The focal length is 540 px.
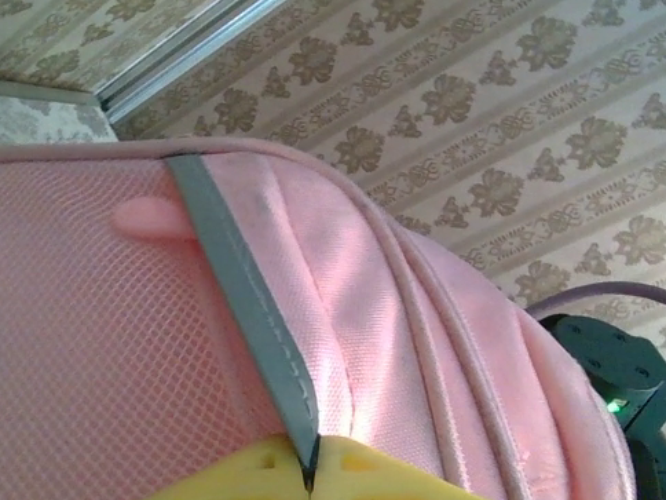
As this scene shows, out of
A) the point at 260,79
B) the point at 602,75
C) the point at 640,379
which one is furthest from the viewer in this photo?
the point at 260,79

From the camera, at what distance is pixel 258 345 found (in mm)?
92

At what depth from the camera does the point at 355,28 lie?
742 mm

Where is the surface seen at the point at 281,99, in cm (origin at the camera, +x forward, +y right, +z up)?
(78.0, -7.6, 21.7)

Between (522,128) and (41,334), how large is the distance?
711 mm

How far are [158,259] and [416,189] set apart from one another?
0.674m

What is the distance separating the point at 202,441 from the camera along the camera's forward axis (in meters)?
0.102

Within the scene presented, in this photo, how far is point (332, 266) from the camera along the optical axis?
133 millimetres

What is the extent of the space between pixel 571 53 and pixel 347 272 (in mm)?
682

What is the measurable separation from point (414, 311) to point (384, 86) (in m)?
0.651

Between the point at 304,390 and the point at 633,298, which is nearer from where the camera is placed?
the point at 304,390

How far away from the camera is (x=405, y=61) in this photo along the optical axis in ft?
2.417

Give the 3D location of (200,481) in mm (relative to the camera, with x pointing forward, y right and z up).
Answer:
(72, -18, -32)

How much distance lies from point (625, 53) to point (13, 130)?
0.732m

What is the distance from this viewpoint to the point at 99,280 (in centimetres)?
11.2

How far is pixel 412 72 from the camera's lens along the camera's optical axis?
738 millimetres

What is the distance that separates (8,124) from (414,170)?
509 millimetres

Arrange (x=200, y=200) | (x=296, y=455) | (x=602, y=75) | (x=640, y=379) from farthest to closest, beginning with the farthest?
(x=602, y=75)
(x=640, y=379)
(x=200, y=200)
(x=296, y=455)

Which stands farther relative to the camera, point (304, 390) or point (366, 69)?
point (366, 69)

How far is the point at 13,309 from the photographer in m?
0.109

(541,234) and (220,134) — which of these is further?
(220,134)

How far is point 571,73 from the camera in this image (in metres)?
0.700

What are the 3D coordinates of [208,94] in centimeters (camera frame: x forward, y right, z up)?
(80.2, -18.8, 23.4)
